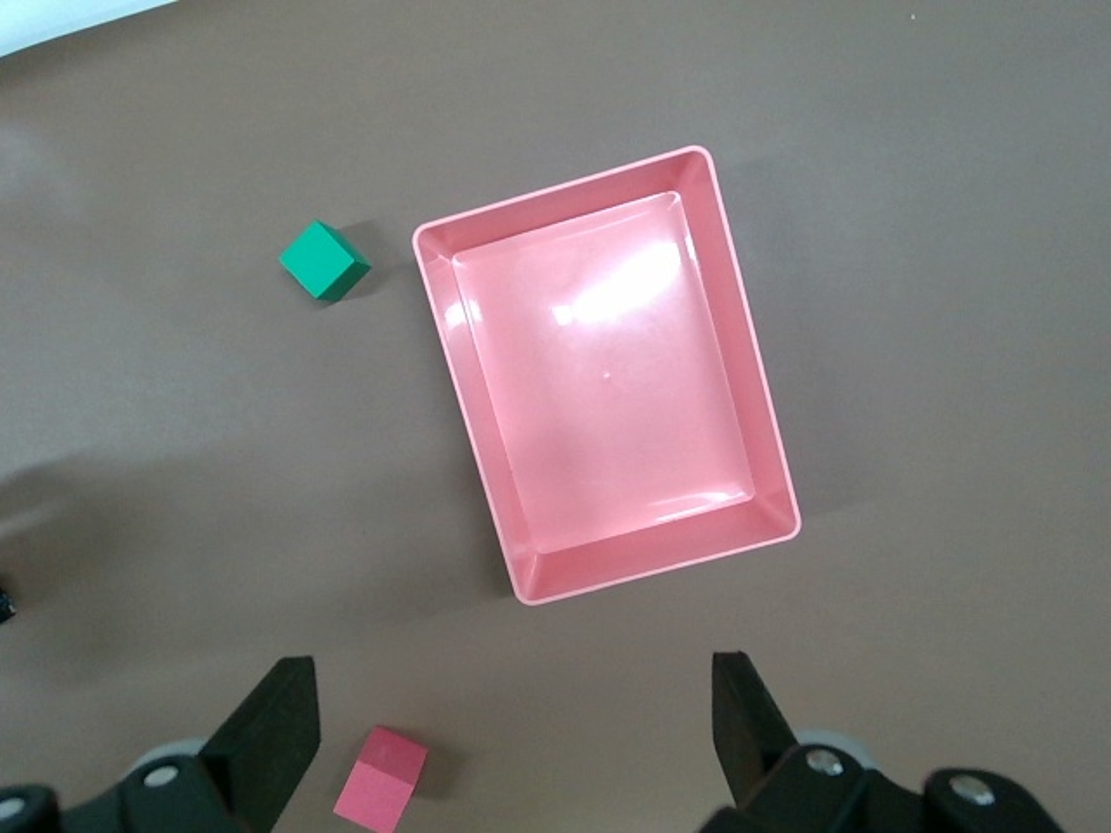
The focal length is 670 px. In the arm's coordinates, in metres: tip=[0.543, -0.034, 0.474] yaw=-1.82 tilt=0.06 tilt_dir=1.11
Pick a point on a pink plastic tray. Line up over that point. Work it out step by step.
Pink plastic tray: at (478, 417)
Going straight down, the gripper lands at: (573, 430)
Offset right in the picture ≈ -0.079 m
Offset up in the picture ≈ 0.019 m
Picture right, in the arm's axes = (cos(yaw), sin(yaw)) = (cos(-1.82), sin(-1.82)) = (-0.247, -0.969)
Picture up, in the arm's axes = (-sin(yaw), cos(yaw)) = (0.969, -0.247)
Move = offset right * picture right + offset up * picture up = -0.079 * (-0.247, -0.969) + 0.019 * (0.969, -0.247) = (0.038, 0.072) m
New position = tip + move = (0.543, -0.034) + (0.038, 0.072) = (0.581, 0.038) m
Distance to move = sqrt(0.038^2 + 0.072^2) = 0.081 m
Lined up before the move (within 0.02 m)? 0.081 >= 0.02, so no
